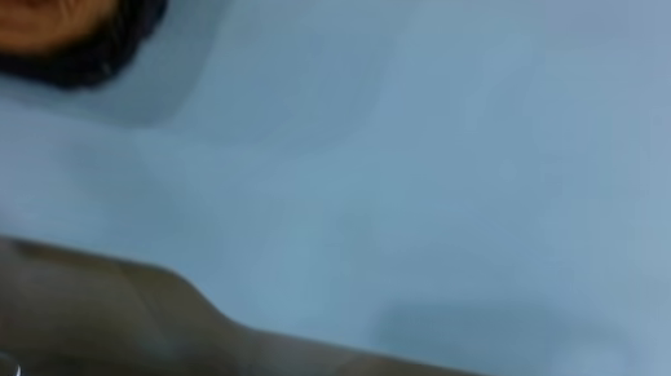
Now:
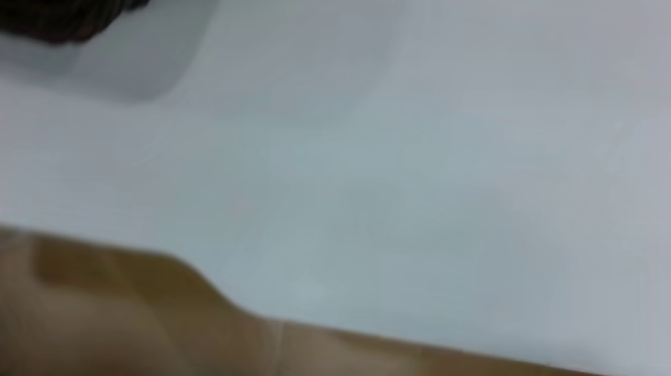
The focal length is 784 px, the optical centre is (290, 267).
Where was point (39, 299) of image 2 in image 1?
[18, 268]
